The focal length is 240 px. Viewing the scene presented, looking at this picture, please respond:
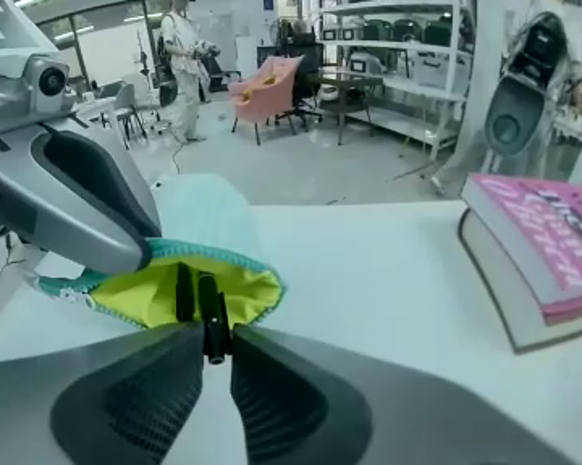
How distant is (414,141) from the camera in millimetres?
2645

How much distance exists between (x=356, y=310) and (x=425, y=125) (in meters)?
2.933

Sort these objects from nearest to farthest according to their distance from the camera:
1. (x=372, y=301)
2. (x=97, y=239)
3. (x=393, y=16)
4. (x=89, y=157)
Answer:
(x=97, y=239) → (x=89, y=157) → (x=372, y=301) → (x=393, y=16)

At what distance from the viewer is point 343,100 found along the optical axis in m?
2.442

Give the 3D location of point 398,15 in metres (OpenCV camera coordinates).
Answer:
(1.303, -2.213, 2.070)

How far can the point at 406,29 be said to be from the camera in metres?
2.007

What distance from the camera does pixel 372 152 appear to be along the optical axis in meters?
2.377

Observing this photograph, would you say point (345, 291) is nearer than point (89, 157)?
No

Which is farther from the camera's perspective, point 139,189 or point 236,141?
point 236,141

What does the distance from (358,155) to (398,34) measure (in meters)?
1.382

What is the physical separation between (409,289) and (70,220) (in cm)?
26.9

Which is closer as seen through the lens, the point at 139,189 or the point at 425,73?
the point at 139,189

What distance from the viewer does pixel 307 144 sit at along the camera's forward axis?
2.483 m

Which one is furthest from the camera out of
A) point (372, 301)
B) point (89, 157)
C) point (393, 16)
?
point (393, 16)

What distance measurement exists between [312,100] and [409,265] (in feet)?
10.563

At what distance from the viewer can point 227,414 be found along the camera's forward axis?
0.469ft

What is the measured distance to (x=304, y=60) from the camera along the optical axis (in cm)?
246.9

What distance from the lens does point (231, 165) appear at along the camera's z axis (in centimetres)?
211.9

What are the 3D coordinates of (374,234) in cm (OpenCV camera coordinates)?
(9.7, 0.3, 29.4)

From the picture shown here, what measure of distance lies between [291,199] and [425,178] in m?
1.200

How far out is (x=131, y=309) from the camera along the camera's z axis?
0.117 m

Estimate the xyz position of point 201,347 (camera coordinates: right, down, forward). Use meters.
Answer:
(-0.038, 0.053, 0.101)

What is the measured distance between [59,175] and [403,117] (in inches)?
128.91
